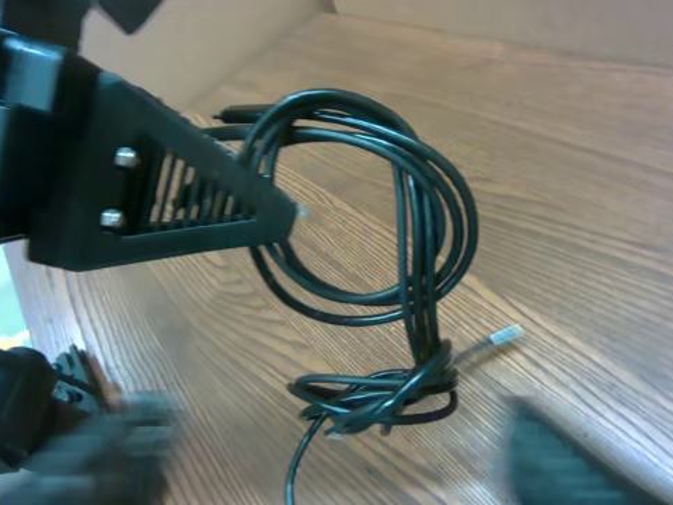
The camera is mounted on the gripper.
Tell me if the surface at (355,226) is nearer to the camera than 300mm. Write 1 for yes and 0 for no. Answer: 0
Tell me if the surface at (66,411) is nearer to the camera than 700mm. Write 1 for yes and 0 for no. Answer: 1
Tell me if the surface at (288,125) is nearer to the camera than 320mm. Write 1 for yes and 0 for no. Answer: 1
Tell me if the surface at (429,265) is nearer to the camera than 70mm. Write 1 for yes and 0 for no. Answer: 0
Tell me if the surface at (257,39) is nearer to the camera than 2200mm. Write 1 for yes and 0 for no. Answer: 1
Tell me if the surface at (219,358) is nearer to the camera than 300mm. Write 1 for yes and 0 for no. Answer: 0
